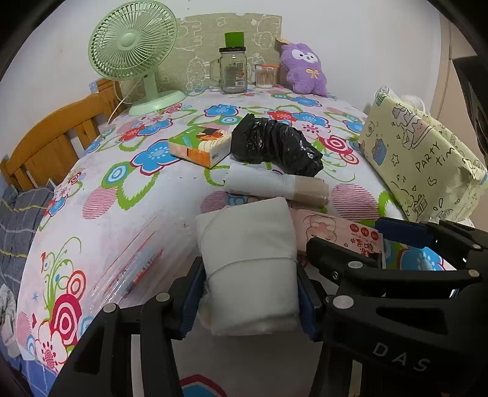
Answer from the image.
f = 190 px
(1) In terms of depth, which comes first from the camera: the white cloth located at (248, 243) or the purple plush toy located at (305, 75)?
Solution: The white cloth
(2) Say how far the white cloth located at (248, 243) is from the purple plush toy located at (305, 75). In inches, please. Roughly is fine.
Solution: 22 inches
(3) Looking at the white cloth located at (248, 243), how wide is it? In inches, please. Roughly is fine.
Solution: 2 inches
